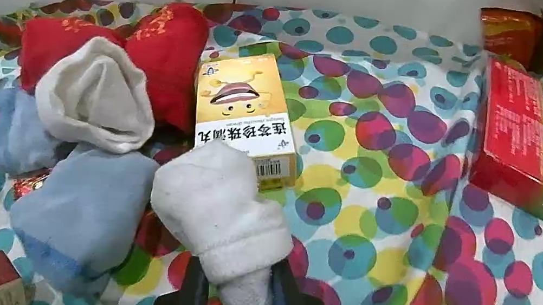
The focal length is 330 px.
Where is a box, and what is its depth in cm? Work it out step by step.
Pixel: (239, 92)
Edge pixels: (196, 131), (288, 118)
Size in the image = sqrt((288 - 196)**2 + (131 - 118)**2) = 93 px
Real size ~ 4.9 cm
Depth = focal length * real size / size in the image = 330 * 4.9 / 93 = 17.4 cm
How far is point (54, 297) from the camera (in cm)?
16.1
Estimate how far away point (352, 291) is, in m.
0.145
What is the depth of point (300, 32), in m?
0.265
